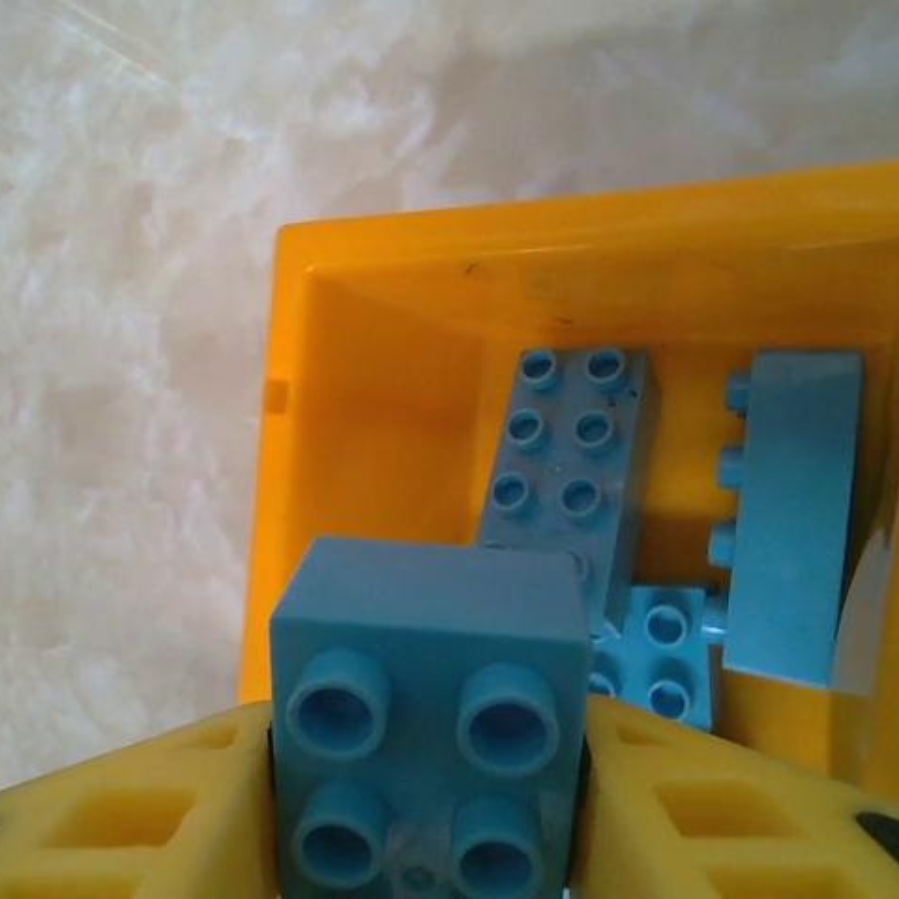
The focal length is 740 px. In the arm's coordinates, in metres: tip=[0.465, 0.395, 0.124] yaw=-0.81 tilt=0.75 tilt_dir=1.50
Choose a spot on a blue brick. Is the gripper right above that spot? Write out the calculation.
Blue brick: pixel (431, 720)
Where the gripper would land: (426, 735)
Gap right in the image: about 0.011 m
Gap up in the image: about 0.007 m
Image right, in the arm's axes = (cos(yaw), sin(yaw)) = (cos(-0.81), sin(-0.81)) = (0.689, -0.724)
Image up, in the arm's axes = (-sin(yaw), cos(yaw)) = (0.724, 0.689)
Move = gap right * image right + gap up * image up = 0.011 * (0.689, -0.724) + 0.007 * (0.724, 0.689) = (0.013, -0.003) m
Goal = tip + move = (0.465, 0.395) + (0.013, -0.003) = (0.478, 0.392) m
Length of the move = sqrt(0.013^2 + (-0.003)^2) = 0.013 m
Lined up (within 0.02 m)? 0.013 < 0.02, so yes
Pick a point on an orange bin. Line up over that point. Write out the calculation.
Orange bin: pixel (386, 358)
Where the gripper would land: (426, 735)
Gap right in the image: about -0.043 m
Gap up in the image: about 0.062 m
Image right, in the arm's axes = (cos(yaw), sin(yaw)) = (cos(-0.81), sin(-0.81)) = (0.689, -0.724)
Image up, in the arm's axes = (-sin(yaw), cos(yaw)) = (0.724, 0.689)
Move = gap right * image right + gap up * image up = -0.043 * (0.689, -0.724) + 0.062 * (0.724, 0.689) = (0.015, 0.074) m
Goal = tip + move = (0.465, 0.395) + (0.015, 0.074) = (0.480, 0.469) m
Length of the move = sqrt(0.015^2 + 0.074^2) = 0.076 m
Lined up to begin with (within 0.02 m)? 0.076 >= 0.02, so no
